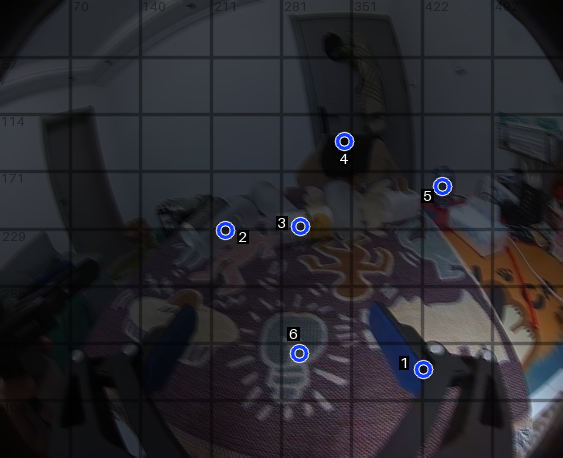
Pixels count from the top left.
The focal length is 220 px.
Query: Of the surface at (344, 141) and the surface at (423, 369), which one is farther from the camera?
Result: The more distant is the surface at (344, 141).
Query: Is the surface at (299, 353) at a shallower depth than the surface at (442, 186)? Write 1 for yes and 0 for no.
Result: 1
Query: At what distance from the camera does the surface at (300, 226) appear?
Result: That's 40.4 centimeters.
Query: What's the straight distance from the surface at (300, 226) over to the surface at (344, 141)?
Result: My estimate is 82.9 centimeters.
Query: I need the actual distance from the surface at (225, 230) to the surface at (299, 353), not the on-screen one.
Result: Estimated: 31.4 centimeters.
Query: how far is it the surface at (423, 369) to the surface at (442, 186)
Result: Best guess: 57.0 centimeters.
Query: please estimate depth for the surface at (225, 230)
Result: Approximately 45.9 centimeters.
